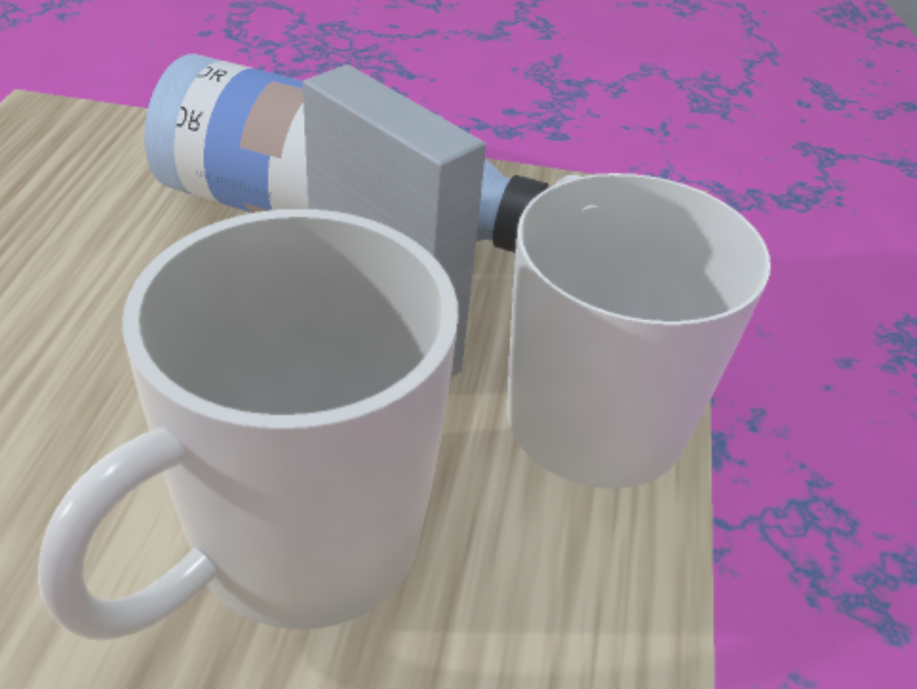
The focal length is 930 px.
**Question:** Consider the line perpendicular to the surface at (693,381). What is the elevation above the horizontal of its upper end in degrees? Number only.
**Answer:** 4

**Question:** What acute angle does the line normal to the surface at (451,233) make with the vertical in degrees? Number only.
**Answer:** 90

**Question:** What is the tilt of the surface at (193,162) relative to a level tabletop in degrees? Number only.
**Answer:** 85

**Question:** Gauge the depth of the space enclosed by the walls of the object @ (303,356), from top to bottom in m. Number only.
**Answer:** 0.09

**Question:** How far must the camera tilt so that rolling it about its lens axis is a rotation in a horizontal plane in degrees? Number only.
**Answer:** 47

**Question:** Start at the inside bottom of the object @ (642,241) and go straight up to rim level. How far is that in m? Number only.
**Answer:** 0.08

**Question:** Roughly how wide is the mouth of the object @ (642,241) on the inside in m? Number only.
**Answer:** 0.07

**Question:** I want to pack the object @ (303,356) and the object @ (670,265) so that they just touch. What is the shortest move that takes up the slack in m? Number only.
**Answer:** 0.03

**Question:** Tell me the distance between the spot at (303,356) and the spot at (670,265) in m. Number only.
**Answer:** 0.13

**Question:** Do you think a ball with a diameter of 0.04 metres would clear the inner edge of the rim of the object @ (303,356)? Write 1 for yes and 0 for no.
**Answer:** 1

